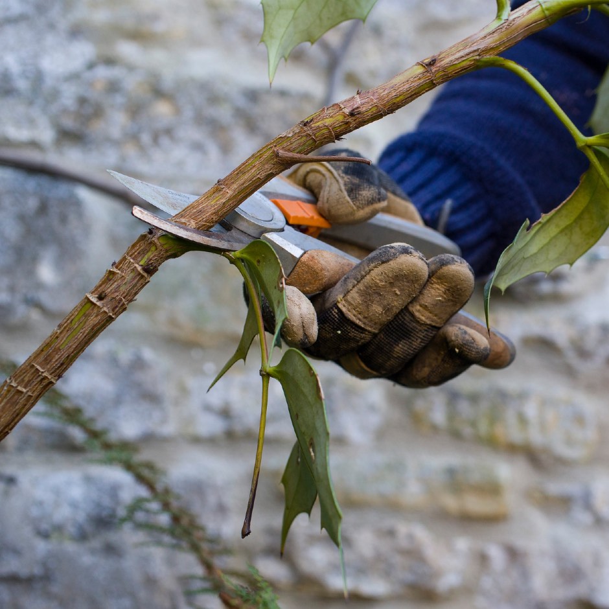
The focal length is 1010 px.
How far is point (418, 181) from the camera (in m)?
0.756
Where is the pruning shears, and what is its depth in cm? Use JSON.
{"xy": [282, 223], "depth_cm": 51.6}
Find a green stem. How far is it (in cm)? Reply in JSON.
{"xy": [265, 389], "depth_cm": 43.0}
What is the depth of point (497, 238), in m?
0.769
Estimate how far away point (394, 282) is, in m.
0.499
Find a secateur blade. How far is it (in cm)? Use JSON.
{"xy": [174, 206], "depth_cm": 47.0}
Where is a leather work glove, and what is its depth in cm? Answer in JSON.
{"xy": [383, 292], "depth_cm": 50.4}
